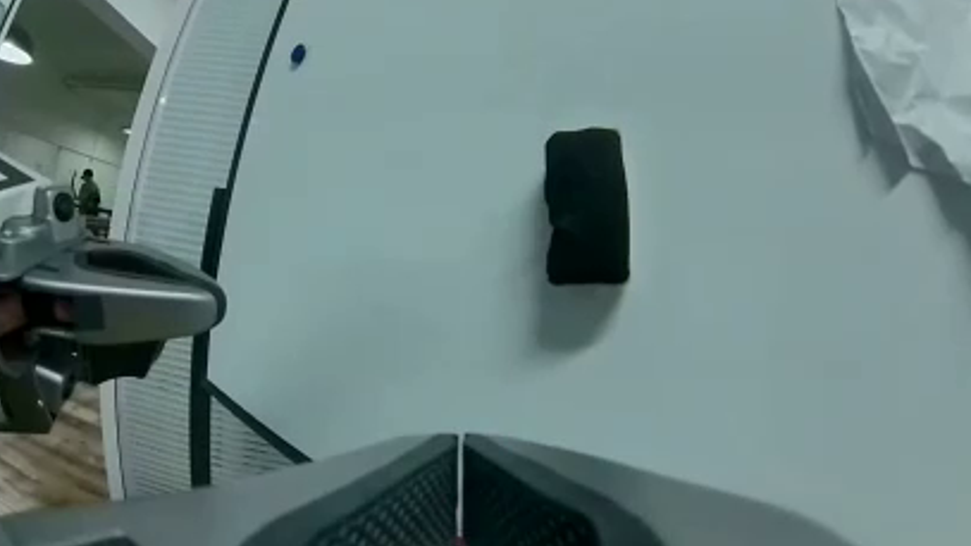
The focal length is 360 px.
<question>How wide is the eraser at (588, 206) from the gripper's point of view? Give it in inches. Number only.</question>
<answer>2.1</answer>
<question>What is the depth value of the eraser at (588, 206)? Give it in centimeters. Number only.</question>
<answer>22.5</answer>
